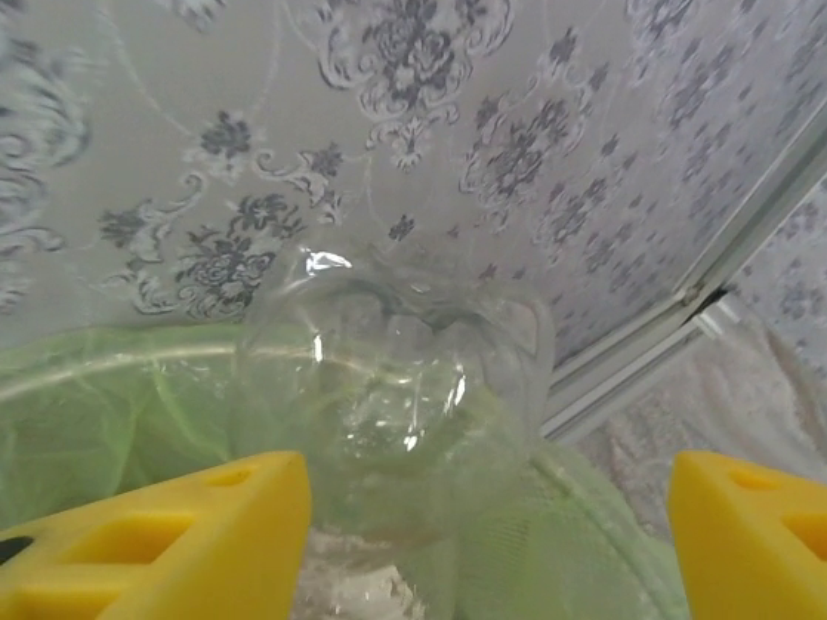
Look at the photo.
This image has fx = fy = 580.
> How much more forward travel do the fingers need to be level with the green bag at 89,413, in inches? No need to be exact. Tell me briefly.
2 inches in the pointing direction.
> Right or left: which way to slide the gripper toward the green bag at 89,413? Tell me briefly.
Hmm, left.
